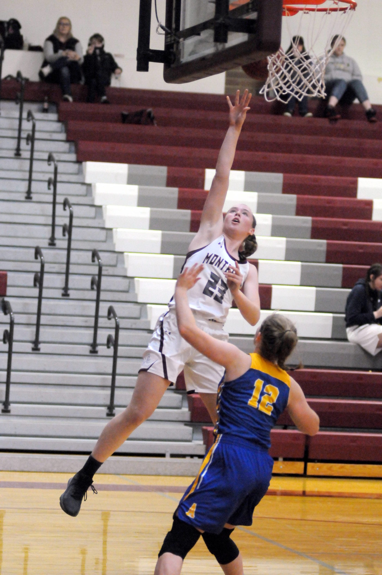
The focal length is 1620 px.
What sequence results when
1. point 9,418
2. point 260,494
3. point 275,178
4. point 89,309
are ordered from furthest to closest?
point 275,178 > point 89,309 > point 9,418 > point 260,494

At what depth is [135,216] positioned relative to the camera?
16.5 meters

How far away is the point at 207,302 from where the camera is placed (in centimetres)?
771

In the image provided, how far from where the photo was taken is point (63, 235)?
1534cm

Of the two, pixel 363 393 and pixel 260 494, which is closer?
pixel 260 494

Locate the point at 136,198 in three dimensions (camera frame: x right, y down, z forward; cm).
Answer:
(-57, -94, 1703)

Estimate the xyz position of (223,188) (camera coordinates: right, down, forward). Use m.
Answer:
(0.15, -0.47, 7.73)

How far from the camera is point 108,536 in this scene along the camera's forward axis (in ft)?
27.5

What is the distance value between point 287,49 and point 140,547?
42.8ft

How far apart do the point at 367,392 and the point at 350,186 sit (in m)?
4.49

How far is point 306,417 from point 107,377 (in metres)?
7.65

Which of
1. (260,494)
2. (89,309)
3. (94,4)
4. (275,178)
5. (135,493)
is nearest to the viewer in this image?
(260,494)

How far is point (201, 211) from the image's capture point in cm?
1666

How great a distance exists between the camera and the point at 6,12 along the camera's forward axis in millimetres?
22094

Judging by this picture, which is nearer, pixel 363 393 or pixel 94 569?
pixel 94 569

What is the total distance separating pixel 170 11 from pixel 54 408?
5189mm

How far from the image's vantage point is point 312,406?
1330 cm

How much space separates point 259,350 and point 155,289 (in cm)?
929

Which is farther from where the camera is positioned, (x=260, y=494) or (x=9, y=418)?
(x=9, y=418)

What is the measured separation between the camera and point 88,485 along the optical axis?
7449 mm

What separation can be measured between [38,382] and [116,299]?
2.16 meters

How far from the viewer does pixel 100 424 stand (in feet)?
41.2

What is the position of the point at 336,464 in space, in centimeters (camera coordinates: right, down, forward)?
(116, 141, 1281)
